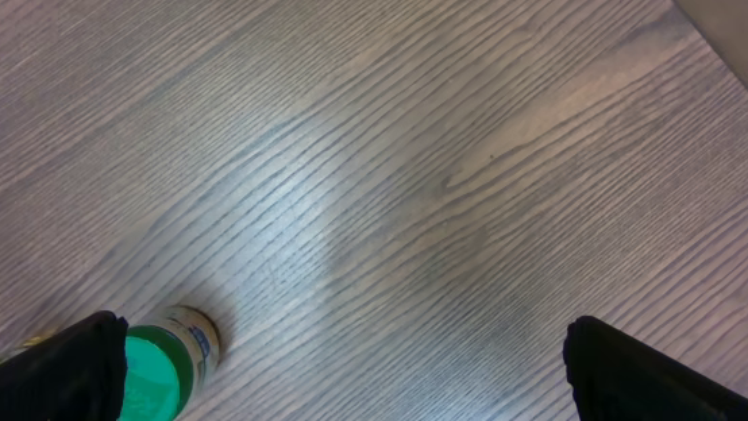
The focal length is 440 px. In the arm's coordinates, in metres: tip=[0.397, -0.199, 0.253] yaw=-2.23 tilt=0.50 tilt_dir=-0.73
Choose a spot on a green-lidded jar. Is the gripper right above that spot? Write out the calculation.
Green-lidded jar: at (173, 344)
Spot straight below the gripper: (345, 242)
Gap right in the image ≈ -0.109 m
Gap up in the image ≈ -0.058 m
Image right, in the arm's axes = (cos(yaw), sin(yaw)) = (cos(-2.23), sin(-2.23)) = (-0.612, -0.790)
Image up, in the arm's axes = (-sin(yaw), cos(yaw)) = (0.790, -0.612)
Move = gap right · image right + gap up · image up = -0.109 · (-0.612, -0.790) + (-0.058) · (0.790, -0.612) = (0.021, 0.122) m
New position = tip + move = (0.397, -0.199) + (0.021, 0.122) = (0.418, -0.077) m
Length of the move = √(0.021² + 0.122²) = 0.124 m
Lined up (within 0.02 m)? 0.124 ≥ 0.02, so no
